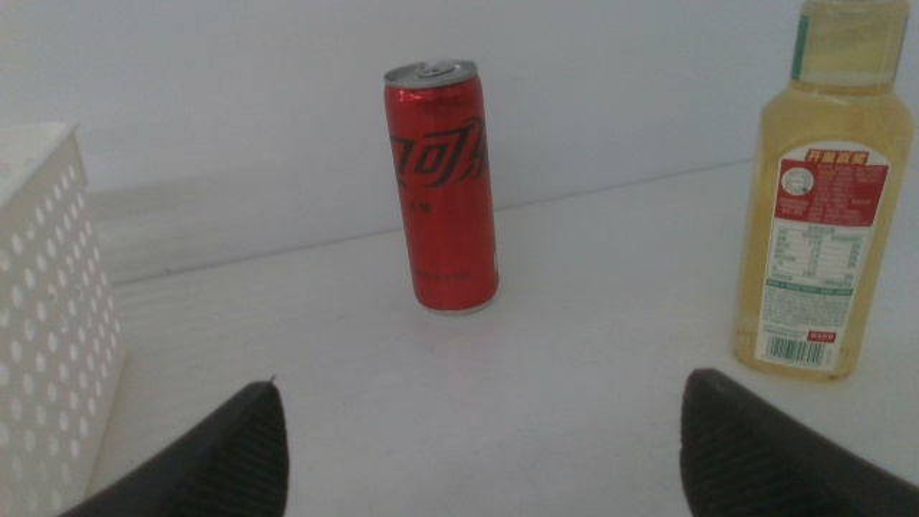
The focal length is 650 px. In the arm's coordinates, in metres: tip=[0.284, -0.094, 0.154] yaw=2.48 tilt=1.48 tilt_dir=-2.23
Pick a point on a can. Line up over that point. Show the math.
Can: pixel (442, 188)
Where the gripper would land: below the image
Gap right in the image ~ -0.014 m
Gap up in the image ~ 0.249 m
Image right, in the arm's axes = (cos(yaw), sin(yaw)) = (cos(2.48), sin(2.48)) = (-0.789, 0.614)
Image up, in the arm's axes = (-sin(yaw), cos(yaw)) = (-0.614, -0.789)
Move = gap right * image right + gap up * image up = -0.014 * (-0.789, 0.614) + 0.249 * (-0.614, -0.789) = (-0.142, -0.205) m
Target = tip + move = (0.284, -0.094) + (-0.142, -0.205) = (0.142, -0.299) m
Length of the move = sqrt((-0.142)**2 + (-0.205)**2) = 0.249 m
Lined up before moving (within 0.02 m)? 0.249 >= 0.02, so no
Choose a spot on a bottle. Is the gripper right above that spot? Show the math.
Bottle: pixel (822, 201)
Where the gripper would land: below the image
Gap right in the image ~ 0.155 m
Gap up in the image ~ 0.172 m
Image right, in the arm's axes = (cos(yaw), sin(yaw)) = (cos(2.48), sin(2.48)) = (-0.789, 0.614)
Image up, in the arm's axes = (-sin(yaw), cos(yaw)) = (-0.614, -0.789)
Move = gap right * image right + gap up * image up = 0.155 * (-0.789, 0.614) + 0.172 * (-0.614, -0.789) = (-0.228, -0.041) m
Target = tip + move = (0.284, -0.094) + (-0.228, -0.041) = (0.056, -0.135) m
Length of the move = sqrt((-0.228)**2 + (-0.041)**2) = 0.232 m
Lined up (within 0.02 m)? 0.232 >= 0.02, so no
